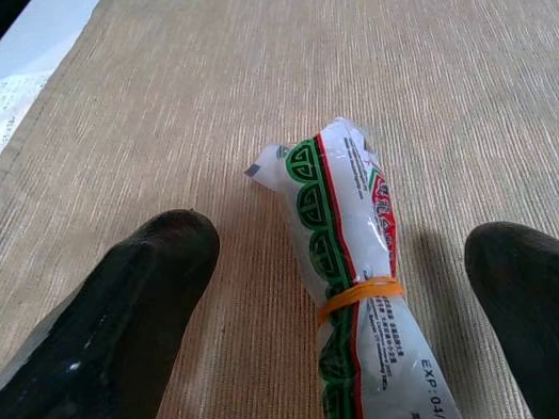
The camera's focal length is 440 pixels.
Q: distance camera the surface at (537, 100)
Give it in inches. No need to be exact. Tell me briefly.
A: It's roughly 7 inches from the lens.
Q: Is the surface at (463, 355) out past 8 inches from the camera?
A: no
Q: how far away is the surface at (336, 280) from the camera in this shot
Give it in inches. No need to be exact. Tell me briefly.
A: It's about 4 inches away.
